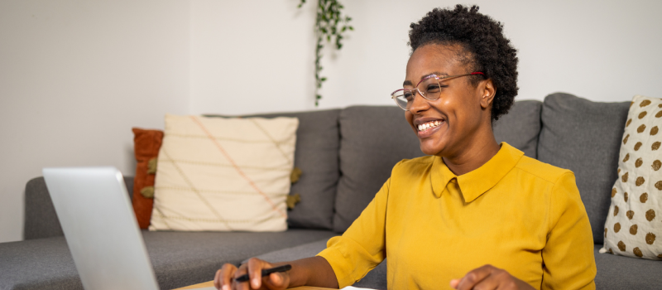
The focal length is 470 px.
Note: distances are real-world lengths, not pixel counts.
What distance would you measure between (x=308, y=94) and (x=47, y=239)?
143 centimetres

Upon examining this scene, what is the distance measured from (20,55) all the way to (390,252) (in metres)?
1.75

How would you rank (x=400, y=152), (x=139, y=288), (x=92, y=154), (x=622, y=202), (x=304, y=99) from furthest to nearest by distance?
(x=304, y=99) → (x=92, y=154) → (x=400, y=152) → (x=622, y=202) → (x=139, y=288)

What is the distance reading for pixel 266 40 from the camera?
2.67 metres

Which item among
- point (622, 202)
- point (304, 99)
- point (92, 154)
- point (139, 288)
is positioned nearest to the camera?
point (139, 288)

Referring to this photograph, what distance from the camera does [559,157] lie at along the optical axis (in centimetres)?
158

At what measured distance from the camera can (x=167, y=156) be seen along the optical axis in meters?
1.96

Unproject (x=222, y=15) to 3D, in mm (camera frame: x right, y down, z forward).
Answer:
(-648, -772, 2773)

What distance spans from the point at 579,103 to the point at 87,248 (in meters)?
1.55

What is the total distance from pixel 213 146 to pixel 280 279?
1284mm

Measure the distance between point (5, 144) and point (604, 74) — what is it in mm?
2389

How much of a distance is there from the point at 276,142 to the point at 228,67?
3.10 feet

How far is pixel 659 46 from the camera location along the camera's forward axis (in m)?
1.73

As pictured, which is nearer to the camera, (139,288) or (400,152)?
(139,288)

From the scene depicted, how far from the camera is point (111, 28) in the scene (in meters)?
2.28

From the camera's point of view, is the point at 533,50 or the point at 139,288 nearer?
the point at 139,288

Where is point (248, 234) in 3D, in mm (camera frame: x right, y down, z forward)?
(-326, 352, 1842)

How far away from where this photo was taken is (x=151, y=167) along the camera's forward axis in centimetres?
198

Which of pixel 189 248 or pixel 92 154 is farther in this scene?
pixel 92 154

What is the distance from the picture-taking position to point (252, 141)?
2.00m

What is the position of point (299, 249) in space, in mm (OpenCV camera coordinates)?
(-103, 346, 1538)

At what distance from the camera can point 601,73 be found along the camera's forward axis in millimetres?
1848

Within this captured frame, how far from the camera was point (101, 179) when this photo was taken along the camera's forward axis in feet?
1.97
